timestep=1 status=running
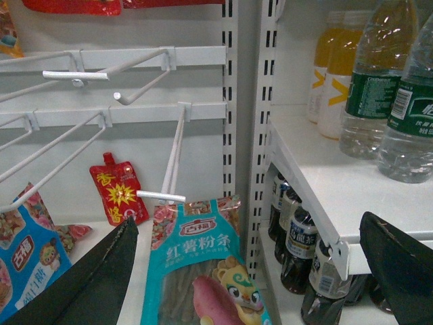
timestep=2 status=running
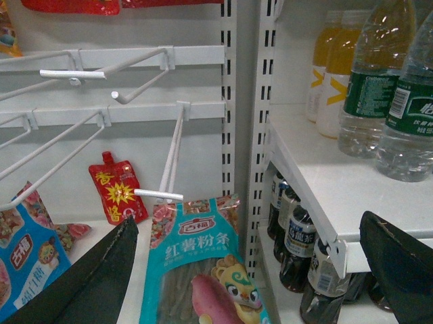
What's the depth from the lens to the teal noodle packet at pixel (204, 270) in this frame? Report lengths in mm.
448
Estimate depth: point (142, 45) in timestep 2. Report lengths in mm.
456
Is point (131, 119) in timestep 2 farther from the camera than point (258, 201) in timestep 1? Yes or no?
no
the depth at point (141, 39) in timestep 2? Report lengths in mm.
452
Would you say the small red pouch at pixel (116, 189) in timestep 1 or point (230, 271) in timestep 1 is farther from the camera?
small red pouch at pixel (116, 189) in timestep 1
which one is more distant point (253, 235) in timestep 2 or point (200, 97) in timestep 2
point (253, 235) in timestep 2
